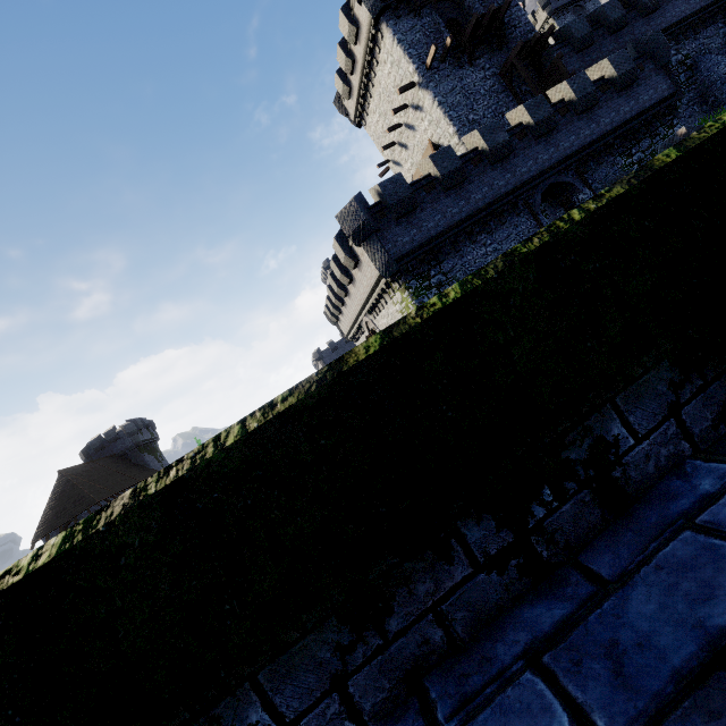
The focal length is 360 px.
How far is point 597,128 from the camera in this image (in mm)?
19609

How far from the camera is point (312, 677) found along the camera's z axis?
3.63ft

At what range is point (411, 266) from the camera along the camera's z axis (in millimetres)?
17938

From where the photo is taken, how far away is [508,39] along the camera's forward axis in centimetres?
2534

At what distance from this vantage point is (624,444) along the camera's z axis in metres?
1.32

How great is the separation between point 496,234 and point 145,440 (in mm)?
56305

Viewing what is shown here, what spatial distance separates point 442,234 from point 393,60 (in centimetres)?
1683

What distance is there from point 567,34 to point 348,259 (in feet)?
67.8

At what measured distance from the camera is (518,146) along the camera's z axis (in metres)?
18.8

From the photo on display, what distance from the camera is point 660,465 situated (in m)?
1.33

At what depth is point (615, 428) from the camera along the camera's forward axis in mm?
1323

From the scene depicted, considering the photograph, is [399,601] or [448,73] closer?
[399,601]

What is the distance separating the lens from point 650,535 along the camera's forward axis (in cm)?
116

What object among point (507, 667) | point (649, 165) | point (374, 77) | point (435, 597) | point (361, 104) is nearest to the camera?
point (507, 667)

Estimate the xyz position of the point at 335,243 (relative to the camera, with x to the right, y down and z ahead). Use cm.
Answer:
(-155, -669, 2030)

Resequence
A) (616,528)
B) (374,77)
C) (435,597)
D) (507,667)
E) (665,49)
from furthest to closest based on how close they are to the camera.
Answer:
(374,77) > (665,49) > (616,528) > (435,597) > (507,667)

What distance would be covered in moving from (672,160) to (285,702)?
239 cm

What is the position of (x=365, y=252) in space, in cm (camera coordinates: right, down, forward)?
(14, -537, 1762)

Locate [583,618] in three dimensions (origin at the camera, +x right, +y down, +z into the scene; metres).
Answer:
(0.63, 0.73, 1.04)

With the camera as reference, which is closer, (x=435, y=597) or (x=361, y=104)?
(x=435, y=597)

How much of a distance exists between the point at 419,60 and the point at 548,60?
8373mm

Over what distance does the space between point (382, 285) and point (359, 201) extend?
14.0 ft

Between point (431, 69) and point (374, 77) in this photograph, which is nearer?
point (431, 69)
